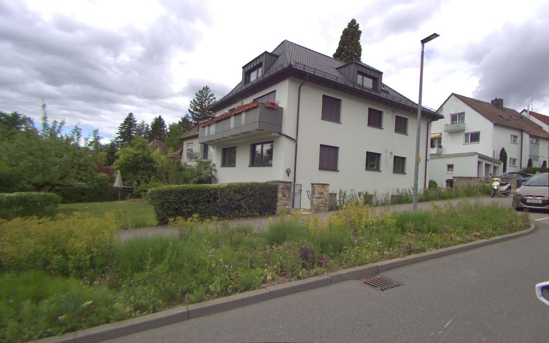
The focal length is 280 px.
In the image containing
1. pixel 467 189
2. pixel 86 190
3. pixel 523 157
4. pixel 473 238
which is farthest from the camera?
pixel 523 157

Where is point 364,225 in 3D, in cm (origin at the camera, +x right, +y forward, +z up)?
(211, 675, -120)

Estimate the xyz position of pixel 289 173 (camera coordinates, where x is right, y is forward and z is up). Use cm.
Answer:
(69, 1506, 2)

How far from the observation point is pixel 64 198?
19631 millimetres

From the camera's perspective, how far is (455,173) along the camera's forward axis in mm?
22080

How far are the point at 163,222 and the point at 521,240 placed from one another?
30.3 ft

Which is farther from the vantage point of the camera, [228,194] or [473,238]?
[228,194]

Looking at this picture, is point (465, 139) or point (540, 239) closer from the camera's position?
point (540, 239)

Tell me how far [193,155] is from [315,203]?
892 inches

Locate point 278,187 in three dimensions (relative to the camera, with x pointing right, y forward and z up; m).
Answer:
(0.08, 10.63, -0.50)

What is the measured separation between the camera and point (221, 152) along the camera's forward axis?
2225 cm

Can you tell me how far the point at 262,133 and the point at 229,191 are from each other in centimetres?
681

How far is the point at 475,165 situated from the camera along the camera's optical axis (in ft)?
85.3

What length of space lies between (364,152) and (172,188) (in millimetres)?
13276

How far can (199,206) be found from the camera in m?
9.28

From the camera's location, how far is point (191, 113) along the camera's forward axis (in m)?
77.4

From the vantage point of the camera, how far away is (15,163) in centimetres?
1049

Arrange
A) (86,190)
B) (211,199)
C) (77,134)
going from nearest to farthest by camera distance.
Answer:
(211,199)
(77,134)
(86,190)

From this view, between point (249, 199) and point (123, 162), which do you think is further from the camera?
point (123, 162)

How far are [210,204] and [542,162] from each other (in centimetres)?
4432

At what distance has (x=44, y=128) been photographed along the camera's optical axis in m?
11.0

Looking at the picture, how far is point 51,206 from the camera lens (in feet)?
24.6

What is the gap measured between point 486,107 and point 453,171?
1912 centimetres
